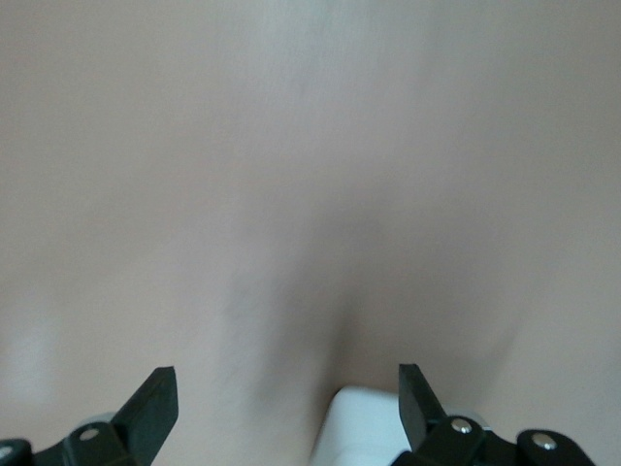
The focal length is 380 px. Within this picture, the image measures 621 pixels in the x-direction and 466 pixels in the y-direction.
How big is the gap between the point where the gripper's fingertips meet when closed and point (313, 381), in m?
0.274

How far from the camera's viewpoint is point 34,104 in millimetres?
330

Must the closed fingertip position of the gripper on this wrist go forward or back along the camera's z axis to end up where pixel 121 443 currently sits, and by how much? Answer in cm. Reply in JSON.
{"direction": "back", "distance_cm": 6.0}

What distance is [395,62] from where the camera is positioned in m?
0.329

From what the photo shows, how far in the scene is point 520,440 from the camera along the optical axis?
0.096 m

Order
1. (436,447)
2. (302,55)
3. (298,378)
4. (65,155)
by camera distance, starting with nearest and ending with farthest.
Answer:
(436,447) → (302,55) → (65,155) → (298,378)

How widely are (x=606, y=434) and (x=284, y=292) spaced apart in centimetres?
41.7

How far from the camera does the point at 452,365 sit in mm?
415

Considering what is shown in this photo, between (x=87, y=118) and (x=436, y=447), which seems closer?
(x=436, y=447)

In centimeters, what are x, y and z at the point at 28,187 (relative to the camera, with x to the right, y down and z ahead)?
(-26.6, -4.4, 34.8)

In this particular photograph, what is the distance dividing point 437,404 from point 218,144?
296 millimetres

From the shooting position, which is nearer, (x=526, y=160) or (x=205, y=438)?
(x=526, y=160)

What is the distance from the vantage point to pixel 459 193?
363 millimetres

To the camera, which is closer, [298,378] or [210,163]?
[210,163]

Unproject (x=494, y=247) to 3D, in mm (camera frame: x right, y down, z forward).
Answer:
(184, 13, 379)

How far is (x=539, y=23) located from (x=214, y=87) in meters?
0.288

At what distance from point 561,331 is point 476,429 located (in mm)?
378

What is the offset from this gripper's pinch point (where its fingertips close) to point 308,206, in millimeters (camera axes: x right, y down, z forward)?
(6, -87, 201)

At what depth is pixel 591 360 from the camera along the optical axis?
41.3 cm

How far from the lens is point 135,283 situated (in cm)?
38.4

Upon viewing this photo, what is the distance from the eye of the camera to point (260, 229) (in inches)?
14.59

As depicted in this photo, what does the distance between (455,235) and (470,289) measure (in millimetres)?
63

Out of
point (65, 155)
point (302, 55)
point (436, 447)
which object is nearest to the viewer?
point (436, 447)

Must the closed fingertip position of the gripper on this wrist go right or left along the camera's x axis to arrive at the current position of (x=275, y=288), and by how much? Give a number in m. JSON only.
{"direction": "left", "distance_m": 0.028}

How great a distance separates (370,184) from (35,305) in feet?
1.201

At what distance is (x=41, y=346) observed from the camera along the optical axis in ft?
1.313

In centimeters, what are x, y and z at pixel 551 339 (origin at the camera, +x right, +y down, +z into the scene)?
(26.0, 11.4, 40.6)
